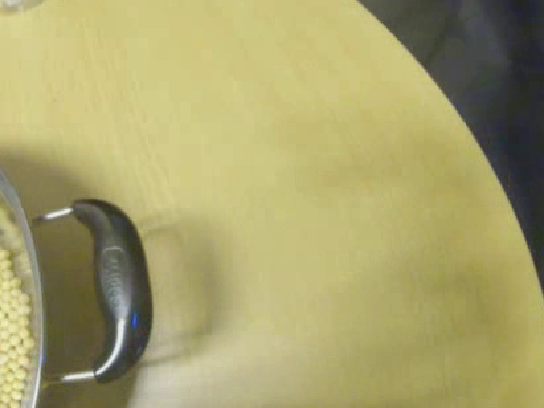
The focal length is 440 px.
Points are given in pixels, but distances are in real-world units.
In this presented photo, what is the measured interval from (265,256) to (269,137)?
8.7 centimetres

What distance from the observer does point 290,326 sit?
21.7 cm

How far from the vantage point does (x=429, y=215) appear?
0.830 ft

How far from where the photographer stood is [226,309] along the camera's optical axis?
0.218 meters

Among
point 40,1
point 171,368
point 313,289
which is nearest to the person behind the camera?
point 171,368

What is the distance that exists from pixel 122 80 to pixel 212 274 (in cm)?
17.6

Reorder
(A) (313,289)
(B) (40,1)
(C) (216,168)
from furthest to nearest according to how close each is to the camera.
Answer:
(B) (40,1) > (C) (216,168) > (A) (313,289)

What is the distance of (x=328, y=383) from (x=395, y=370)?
0.127 feet

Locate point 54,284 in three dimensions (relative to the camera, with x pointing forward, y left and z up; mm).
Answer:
(214, 122, -50)

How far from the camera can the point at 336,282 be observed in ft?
0.753

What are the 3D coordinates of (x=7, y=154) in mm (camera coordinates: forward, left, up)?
(257, 179, 48)

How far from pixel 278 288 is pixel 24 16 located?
36.8 cm

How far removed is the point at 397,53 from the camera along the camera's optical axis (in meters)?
0.315

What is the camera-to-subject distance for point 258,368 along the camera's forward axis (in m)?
0.205

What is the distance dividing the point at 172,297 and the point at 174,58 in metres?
0.199

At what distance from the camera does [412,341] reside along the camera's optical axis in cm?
21.9

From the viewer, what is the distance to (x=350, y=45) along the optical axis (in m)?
0.315

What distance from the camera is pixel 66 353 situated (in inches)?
7.75

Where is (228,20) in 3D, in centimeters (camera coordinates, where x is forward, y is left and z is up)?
(32.3, 2.0, 17.1)

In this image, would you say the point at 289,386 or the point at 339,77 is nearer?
the point at 289,386

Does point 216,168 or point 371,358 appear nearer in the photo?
point 371,358

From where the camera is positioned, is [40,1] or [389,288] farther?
[40,1]

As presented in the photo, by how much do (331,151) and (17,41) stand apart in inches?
11.41
